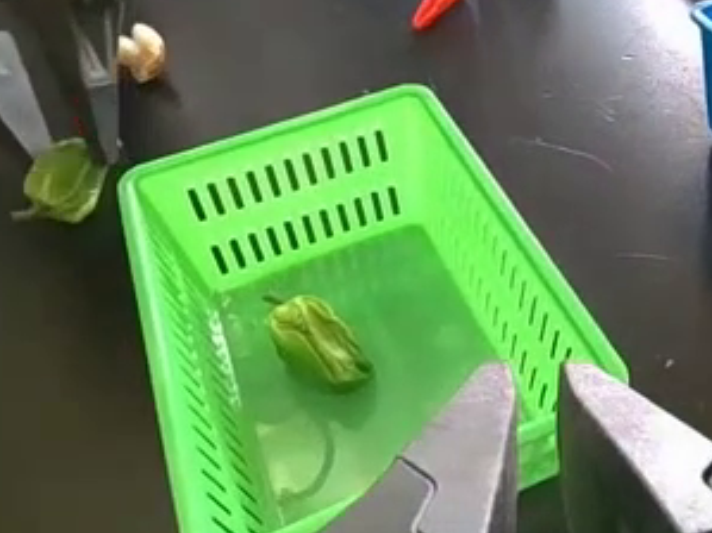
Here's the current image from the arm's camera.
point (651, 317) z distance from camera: 271 mm
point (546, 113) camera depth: 360 mm
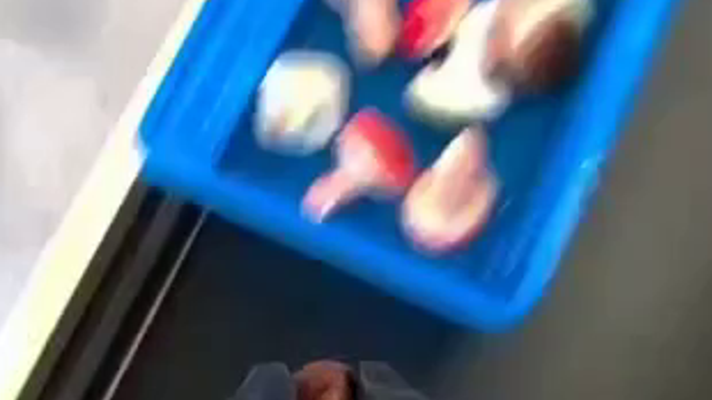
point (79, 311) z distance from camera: 228 mm
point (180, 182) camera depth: 191 mm
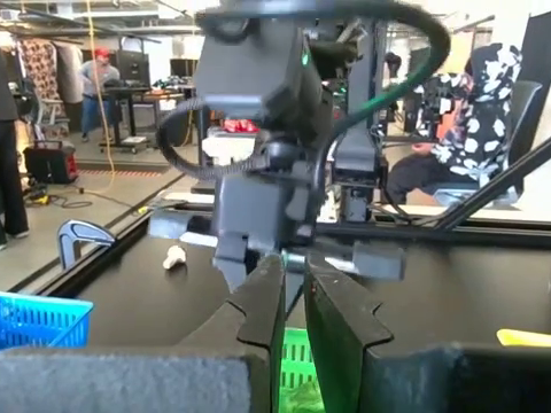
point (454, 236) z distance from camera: 611 mm
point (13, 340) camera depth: 331 mm
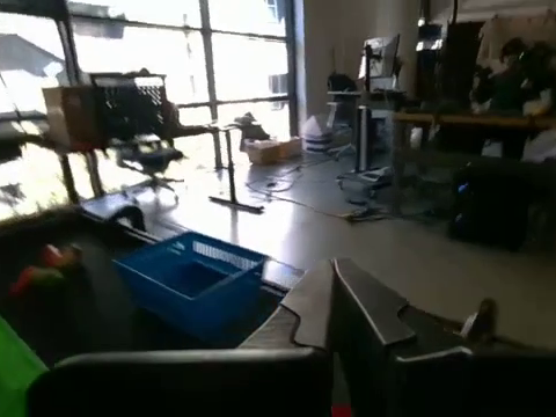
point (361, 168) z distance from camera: 4468 mm
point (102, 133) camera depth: 2328 mm
